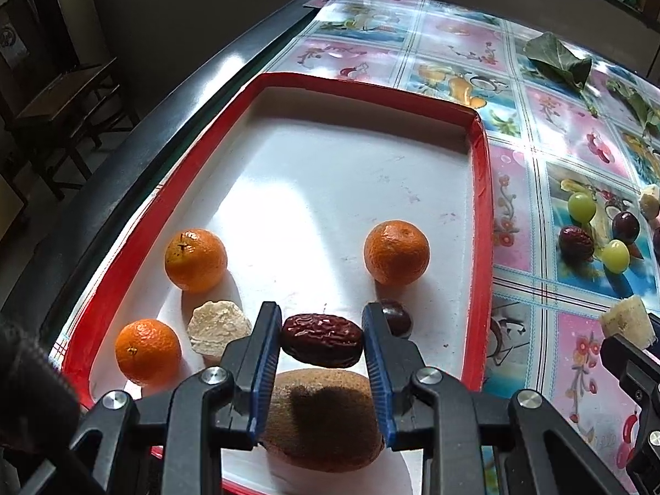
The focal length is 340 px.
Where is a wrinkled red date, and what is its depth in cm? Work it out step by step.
Location: (323, 339)
Endpoints: (319, 366), (324, 314)
Size in pixels = √((324 − 319)² + (366 − 314)²) = 52 px
Physical size ≈ 1.8 cm
Depth = focal length × physical size ÷ size in pixels = 340 × 1.8 ÷ 52 = 11.8 cm
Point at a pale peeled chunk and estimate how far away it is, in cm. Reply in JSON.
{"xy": [218, 327], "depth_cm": 15.7}
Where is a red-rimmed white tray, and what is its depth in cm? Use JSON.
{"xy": [482, 183], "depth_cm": 21.5}
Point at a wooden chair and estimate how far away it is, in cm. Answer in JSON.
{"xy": [51, 95], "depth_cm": 95.5}
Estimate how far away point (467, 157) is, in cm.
25.4
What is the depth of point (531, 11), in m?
0.905
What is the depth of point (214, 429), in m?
0.065
